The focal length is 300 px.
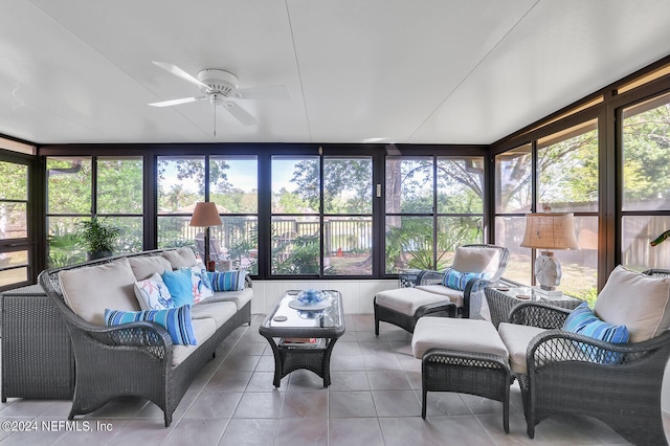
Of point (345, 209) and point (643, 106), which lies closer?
point (643, 106)

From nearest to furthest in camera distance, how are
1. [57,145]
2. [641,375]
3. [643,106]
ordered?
1. [641,375]
2. [643,106]
3. [57,145]

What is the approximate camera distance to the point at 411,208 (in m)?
4.51

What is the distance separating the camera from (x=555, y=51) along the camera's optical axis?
6.61ft

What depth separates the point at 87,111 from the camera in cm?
306

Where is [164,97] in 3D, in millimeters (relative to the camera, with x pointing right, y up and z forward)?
(-1570, 1155, 2734)

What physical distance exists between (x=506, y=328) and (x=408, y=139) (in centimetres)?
281

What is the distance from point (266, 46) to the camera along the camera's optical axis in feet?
6.33

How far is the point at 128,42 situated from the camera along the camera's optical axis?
6.19 feet

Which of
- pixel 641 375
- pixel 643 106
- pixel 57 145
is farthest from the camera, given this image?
pixel 57 145

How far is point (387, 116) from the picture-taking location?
10.7ft

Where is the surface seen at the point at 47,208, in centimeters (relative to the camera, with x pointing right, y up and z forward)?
(-425, 21, 438)

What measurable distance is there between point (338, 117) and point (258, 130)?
1117 mm

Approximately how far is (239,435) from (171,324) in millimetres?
836

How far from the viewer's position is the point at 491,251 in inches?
144

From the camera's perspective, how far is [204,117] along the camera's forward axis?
3.28m

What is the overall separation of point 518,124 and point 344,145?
88.0 inches

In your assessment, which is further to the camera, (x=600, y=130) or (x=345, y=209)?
(x=345, y=209)

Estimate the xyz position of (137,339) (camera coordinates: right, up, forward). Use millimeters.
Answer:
(-1303, -771, 1956)

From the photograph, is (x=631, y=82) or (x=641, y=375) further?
(x=631, y=82)

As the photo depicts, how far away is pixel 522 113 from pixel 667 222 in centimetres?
162

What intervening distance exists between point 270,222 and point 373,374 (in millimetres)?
2614

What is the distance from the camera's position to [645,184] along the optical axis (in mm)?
2328
